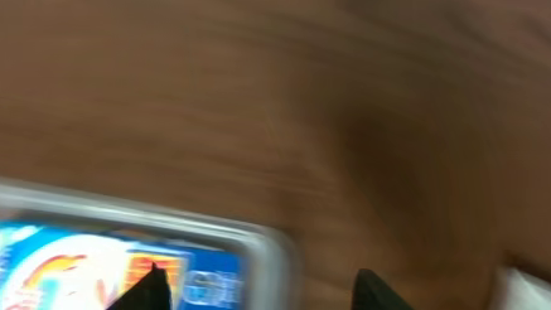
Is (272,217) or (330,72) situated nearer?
(272,217)

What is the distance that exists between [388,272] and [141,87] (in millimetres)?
241

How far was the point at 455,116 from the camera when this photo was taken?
345mm

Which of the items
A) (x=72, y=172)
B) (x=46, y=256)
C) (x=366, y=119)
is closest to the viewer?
(x=46, y=256)

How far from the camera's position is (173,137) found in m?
0.32

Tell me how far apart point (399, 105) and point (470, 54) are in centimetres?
8.3

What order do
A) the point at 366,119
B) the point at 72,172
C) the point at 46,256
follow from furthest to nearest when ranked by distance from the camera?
the point at 366,119, the point at 72,172, the point at 46,256

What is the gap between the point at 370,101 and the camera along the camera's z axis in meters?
0.34

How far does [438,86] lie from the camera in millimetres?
350

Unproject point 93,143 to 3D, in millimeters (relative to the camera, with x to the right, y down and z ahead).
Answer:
(-142, -9, 315)

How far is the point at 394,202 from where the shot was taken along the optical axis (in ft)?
1.06

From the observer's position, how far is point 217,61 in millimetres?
339

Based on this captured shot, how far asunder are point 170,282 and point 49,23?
9.40 inches

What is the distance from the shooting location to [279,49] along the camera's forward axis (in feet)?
1.14

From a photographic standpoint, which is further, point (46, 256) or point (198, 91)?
point (198, 91)

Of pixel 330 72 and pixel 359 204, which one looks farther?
pixel 330 72

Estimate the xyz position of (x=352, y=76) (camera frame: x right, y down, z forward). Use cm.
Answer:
(6.4, -6.6, 34.6)

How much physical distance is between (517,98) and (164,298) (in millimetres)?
360

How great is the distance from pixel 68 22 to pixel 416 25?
0.985ft

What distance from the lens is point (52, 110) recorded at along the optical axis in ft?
1.04

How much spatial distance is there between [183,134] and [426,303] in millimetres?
224

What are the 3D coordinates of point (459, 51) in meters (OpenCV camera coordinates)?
(0.160, -0.091, 0.360)

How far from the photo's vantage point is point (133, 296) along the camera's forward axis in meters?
0.08
